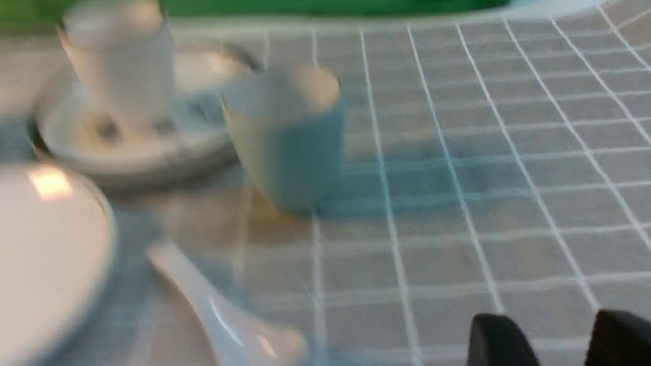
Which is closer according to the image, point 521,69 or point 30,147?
point 30,147

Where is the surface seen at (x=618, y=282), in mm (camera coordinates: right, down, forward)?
(162, 55, 310)

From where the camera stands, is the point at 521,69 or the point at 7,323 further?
the point at 521,69

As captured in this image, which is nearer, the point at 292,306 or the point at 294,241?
the point at 292,306

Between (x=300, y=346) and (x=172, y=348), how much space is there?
7.3 centimetres

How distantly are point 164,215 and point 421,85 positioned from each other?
0.249m

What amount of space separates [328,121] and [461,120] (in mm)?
166

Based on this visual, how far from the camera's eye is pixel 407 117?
46.8 centimetres

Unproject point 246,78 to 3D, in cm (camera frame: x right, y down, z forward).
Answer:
(-5.0, -6.7, 36.8)

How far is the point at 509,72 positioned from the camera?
0.514 m

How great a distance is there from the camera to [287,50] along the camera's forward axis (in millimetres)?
582

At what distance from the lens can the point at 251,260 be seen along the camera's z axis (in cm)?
35.3

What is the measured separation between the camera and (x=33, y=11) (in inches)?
25.25

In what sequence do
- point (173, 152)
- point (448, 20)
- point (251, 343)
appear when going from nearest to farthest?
1. point (251, 343)
2. point (173, 152)
3. point (448, 20)

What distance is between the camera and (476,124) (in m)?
0.451

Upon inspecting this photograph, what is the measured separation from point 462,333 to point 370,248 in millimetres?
81

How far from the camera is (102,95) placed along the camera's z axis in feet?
1.422

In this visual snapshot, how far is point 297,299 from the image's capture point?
1.062 feet

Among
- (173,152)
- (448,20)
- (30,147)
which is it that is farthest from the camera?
(448,20)

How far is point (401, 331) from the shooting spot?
299 millimetres

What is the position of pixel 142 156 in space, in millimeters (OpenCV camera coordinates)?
(-140, -20, 443)

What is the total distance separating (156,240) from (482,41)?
0.373 metres

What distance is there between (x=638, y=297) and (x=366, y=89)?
286 mm
